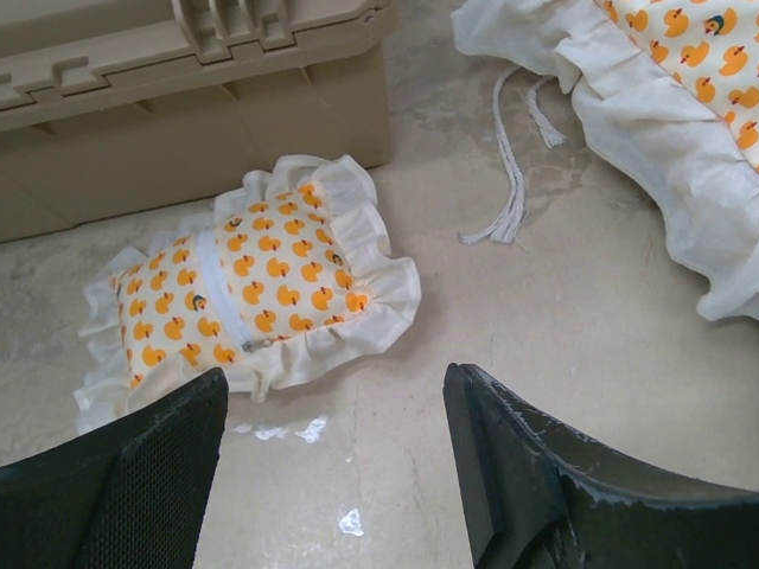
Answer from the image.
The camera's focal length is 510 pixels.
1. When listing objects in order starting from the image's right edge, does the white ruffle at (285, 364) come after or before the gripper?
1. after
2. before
1.
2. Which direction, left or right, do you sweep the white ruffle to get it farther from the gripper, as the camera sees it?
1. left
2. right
1.
